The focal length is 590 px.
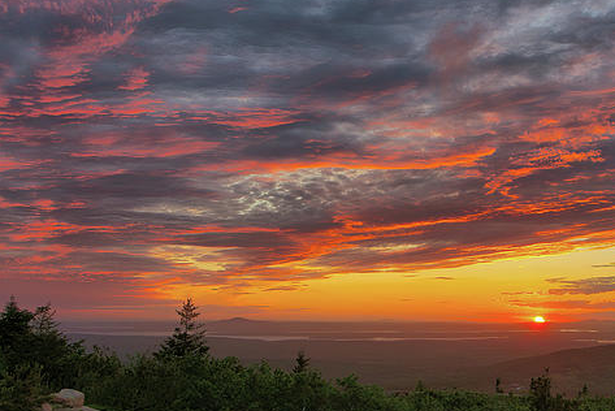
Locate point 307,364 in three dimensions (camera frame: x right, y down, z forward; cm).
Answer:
(19, 1328, 4811)

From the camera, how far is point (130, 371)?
50.0m

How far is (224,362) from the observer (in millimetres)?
44489

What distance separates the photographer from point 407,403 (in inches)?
1482

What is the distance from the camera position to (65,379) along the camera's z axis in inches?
2188

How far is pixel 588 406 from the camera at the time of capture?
39.3 m

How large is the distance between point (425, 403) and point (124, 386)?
900 inches

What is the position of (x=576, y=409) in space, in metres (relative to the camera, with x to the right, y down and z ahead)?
(17.18, 13.06, 34.55)

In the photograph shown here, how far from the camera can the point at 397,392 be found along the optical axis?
42600 millimetres

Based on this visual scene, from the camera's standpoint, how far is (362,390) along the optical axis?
37.9 m

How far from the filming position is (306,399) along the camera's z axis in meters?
37.8

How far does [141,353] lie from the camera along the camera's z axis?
55145 mm

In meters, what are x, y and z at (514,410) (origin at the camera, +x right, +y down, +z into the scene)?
(13.55, 13.49, 36.03)

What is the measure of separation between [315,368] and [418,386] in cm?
865

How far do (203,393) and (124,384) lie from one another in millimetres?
8912

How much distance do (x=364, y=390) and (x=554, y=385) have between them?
1371cm
